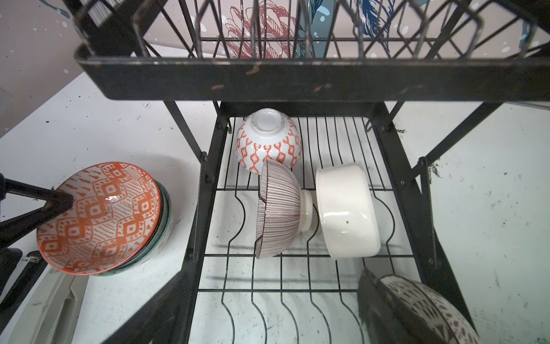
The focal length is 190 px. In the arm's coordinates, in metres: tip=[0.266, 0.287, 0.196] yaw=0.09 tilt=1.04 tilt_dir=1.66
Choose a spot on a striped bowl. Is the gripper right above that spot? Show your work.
Striped bowl: at (279, 208)
Going straight down, the gripper lands at: (273, 294)
Gap right in the picture: about 0.007 m
Gap up in the picture: about 0.065 m
Picture right, in the arm's axes = (cos(yaw), sin(yaw)) = (cos(0.09), sin(0.09)) = (0.996, 0.090)
Picture up, in the arm's axes = (-sin(yaw), cos(yaw)) = (-0.090, 0.996)
Move = gap right * picture right + gap up * picture up = 0.007 * (0.996, 0.090) + 0.065 * (-0.090, 0.996) = (0.001, 0.065) m
Goal = tip + move = (0.266, 0.287) + (0.001, 0.065) = (0.267, 0.352) m
Distance to move = sqrt(0.001^2 + 0.065^2) = 0.065 m
Lined up (within 0.02 m)? 0.065 >= 0.02, so no
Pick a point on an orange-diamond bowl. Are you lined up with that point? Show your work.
Orange-diamond bowl: at (268, 140)
Going straight down, the gripper lands at: (273, 294)
Gap right in the picture: about -0.006 m
Gap up in the picture: about 0.179 m
Picture right, in the arm's axes = (cos(yaw), sin(yaw)) = (cos(0.09), sin(0.09)) = (0.996, 0.090)
Picture up, in the arm's axes = (-sin(yaw), cos(yaw)) = (-0.090, 0.996)
Move = gap right * picture right + gap up * picture up = -0.006 * (0.996, 0.090) + 0.179 * (-0.090, 0.996) = (-0.022, 0.178) m
Goal = tip + move = (0.266, 0.287) + (-0.022, 0.178) = (0.244, 0.465) m
Distance to move = sqrt((-0.022)^2 + 0.178^2) = 0.179 m
Lined up (within 0.02 m)? 0.179 >= 0.02, so no
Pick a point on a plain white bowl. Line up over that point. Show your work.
Plain white bowl: at (347, 211)
Going straight down, the gripper lands at: (273, 294)
Gap right in the picture: about 0.075 m
Gap up in the picture: about 0.063 m
Picture right, in the arm's axes = (cos(yaw), sin(yaw)) = (cos(0.09), sin(0.09)) = (0.996, 0.090)
Picture up, in the arm's axes = (-sin(yaw), cos(yaw)) = (-0.090, 0.996)
Move = gap right * picture right + gap up * picture up = 0.075 * (0.996, 0.090) + 0.063 * (-0.090, 0.996) = (0.069, 0.069) m
Goal = tip + move = (0.266, 0.287) + (0.069, 0.069) = (0.335, 0.356) m
Distance to move = sqrt(0.069^2 + 0.069^2) = 0.098 m
Lined up to begin with (within 0.02 m)? 0.098 >= 0.02, so no
